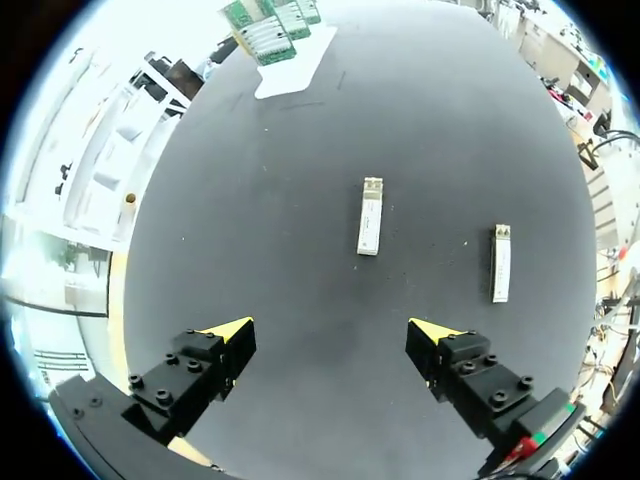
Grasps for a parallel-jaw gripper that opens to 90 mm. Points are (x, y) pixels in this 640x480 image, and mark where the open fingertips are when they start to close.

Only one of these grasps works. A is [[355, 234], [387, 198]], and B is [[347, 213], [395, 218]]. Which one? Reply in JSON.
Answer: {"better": "B", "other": "slips"}

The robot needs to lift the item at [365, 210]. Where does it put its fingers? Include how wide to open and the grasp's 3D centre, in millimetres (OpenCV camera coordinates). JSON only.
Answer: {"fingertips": [[347, 215], [395, 218]], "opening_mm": 36, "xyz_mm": [31, -20, 152]}

